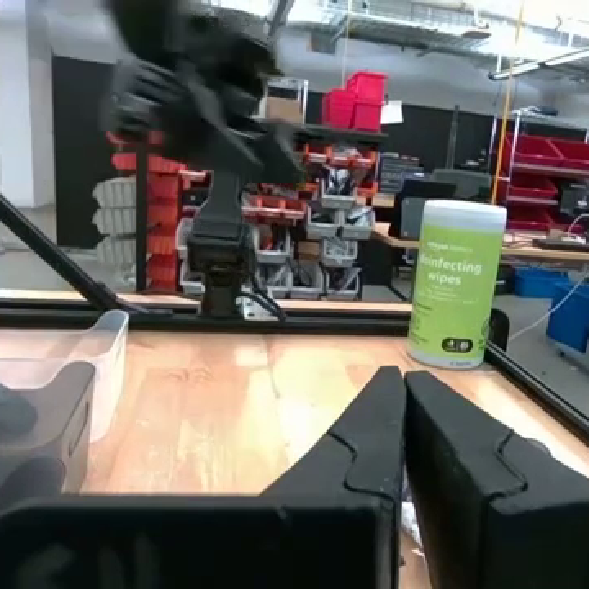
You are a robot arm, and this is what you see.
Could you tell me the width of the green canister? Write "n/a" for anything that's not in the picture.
The estimated width of the green canister is 10.1 cm.

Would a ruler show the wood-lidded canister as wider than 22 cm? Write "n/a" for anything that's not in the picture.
n/a

